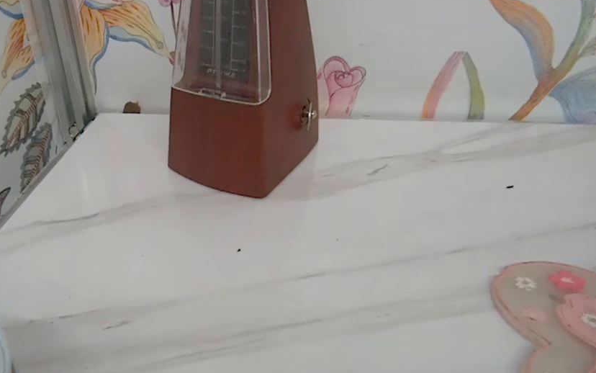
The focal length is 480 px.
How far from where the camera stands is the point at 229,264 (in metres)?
0.300

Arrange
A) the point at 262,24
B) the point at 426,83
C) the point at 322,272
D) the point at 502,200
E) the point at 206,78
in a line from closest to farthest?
the point at 322,272 → the point at 262,24 → the point at 206,78 → the point at 502,200 → the point at 426,83

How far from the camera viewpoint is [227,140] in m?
0.353

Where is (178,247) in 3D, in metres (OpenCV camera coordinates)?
(-0.080, 0.037, 0.311)

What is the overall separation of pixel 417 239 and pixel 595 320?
0.090 m

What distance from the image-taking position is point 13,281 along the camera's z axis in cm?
27.3

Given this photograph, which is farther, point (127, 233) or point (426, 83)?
point (426, 83)

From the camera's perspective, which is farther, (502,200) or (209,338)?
(502,200)

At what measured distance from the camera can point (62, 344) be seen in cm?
23.7

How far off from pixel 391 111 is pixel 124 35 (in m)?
0.279

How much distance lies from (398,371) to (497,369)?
0.044 metres

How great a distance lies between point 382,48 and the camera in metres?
0.491

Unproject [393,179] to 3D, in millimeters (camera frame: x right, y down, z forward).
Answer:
(63, -4, 390)

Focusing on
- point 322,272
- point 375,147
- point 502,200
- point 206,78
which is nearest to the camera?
point 322,272

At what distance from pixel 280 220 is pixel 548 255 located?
152 millimetres

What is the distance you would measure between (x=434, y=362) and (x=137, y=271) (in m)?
0.168

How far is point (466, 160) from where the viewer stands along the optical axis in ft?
1.365

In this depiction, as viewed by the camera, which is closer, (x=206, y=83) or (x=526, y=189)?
(x=206, y=83)

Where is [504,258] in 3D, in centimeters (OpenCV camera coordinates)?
(11.2, 4.0, 32.2)

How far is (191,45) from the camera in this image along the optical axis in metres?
0.344

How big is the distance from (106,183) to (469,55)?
1.101ft

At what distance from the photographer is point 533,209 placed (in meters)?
0.364

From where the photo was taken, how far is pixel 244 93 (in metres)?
0.340
